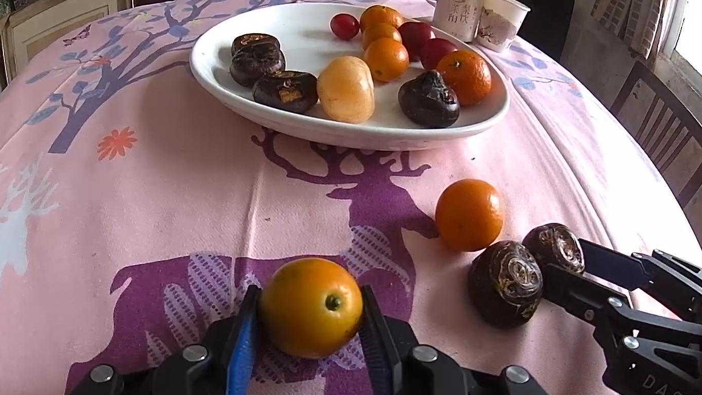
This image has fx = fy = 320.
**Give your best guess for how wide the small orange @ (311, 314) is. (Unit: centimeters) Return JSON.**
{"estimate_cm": 3.5}

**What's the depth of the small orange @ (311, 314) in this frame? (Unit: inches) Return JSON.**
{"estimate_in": 3.6}

